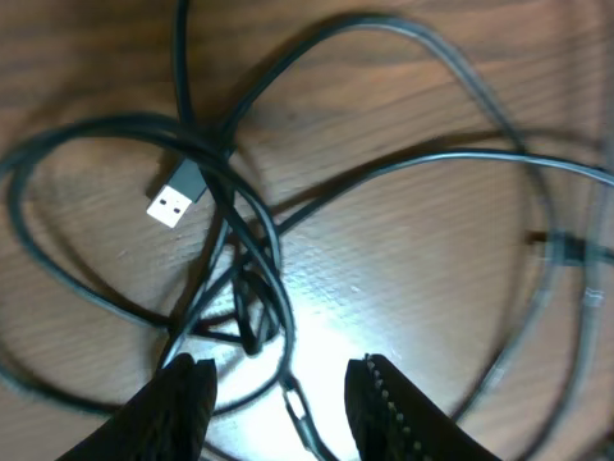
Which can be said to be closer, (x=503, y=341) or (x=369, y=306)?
(x=369, y=306)

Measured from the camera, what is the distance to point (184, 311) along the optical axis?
16.8 cm

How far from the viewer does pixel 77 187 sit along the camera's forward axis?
0.149 m

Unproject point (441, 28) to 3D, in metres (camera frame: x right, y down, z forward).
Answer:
(0.052, -0.078, 0.164)

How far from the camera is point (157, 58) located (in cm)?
14.4

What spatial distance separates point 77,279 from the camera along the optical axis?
157 mm

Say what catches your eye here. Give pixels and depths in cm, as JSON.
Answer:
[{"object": "silver USB plug", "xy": [174, 205], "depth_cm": 15.5}]

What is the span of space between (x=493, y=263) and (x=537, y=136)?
2.31 inches

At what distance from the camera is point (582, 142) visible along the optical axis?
0.626 feet

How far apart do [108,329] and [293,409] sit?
0.091m

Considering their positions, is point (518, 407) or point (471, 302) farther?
point (518, 407)

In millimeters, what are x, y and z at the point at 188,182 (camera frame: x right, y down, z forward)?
(-45, -18, 154)

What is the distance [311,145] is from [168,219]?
0.205 ft

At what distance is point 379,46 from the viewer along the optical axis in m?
0.160

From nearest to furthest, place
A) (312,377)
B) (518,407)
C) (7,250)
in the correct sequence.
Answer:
1. (7,250)
2. (312,377)
3. (518,407)

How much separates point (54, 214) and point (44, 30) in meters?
0.064

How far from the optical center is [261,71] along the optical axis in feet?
0.503

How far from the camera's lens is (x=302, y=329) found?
18.4 centimetres
